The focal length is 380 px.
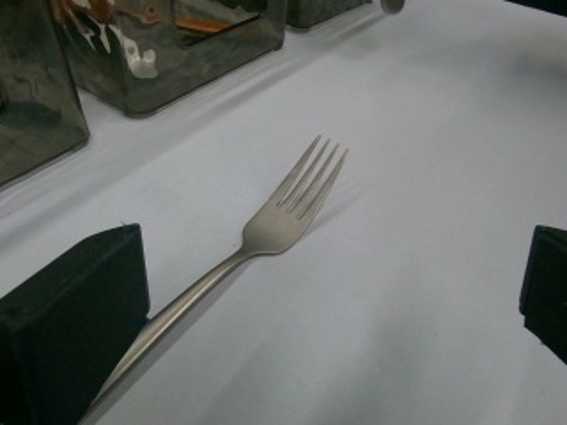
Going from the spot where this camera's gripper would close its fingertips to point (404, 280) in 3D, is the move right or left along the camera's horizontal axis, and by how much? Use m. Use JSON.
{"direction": "right", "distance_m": 0.037}

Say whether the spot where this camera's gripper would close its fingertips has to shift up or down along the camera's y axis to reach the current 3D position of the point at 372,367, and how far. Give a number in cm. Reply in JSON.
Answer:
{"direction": "down", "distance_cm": 4.9}

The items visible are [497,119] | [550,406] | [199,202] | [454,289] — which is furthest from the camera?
[497,119]

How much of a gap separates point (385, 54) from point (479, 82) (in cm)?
7.9

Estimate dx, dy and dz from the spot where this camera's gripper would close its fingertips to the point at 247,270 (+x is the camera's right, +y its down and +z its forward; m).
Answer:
(-0.030, 0.017, 0.046)

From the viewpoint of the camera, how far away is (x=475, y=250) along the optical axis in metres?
0.178

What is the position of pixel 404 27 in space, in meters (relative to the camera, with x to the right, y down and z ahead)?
(0.118, -0.180, 0.367)

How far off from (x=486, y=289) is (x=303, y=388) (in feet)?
0.302

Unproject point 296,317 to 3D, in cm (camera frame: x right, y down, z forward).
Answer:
(0.5, 4.0, 14.6)

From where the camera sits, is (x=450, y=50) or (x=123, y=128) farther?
(x=450, y=50)

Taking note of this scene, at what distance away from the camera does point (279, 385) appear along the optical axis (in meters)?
0.128

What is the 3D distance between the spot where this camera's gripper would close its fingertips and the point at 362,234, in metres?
0.069

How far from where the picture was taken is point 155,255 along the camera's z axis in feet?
0.522

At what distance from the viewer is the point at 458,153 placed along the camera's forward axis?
0.232m

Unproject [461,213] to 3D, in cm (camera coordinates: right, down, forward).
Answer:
(9.2, 0.0, 19.5)

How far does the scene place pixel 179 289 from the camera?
0.492 feet

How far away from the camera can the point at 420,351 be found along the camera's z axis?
0.462ft

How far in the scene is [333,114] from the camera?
0.809 ft

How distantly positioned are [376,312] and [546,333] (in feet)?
0.262

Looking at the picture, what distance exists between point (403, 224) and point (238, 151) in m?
0.095

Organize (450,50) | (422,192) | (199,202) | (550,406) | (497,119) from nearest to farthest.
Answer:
(550,406), (199,202), (422,192), (497,119), (450,50)

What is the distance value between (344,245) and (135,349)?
0.093m

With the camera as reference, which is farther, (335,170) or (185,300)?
(335,170)

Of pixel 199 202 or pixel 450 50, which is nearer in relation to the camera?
pixel 199 202

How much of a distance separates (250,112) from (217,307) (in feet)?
0.443

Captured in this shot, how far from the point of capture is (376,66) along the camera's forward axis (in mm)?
302

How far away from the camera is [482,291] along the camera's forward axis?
16.2 centimetres
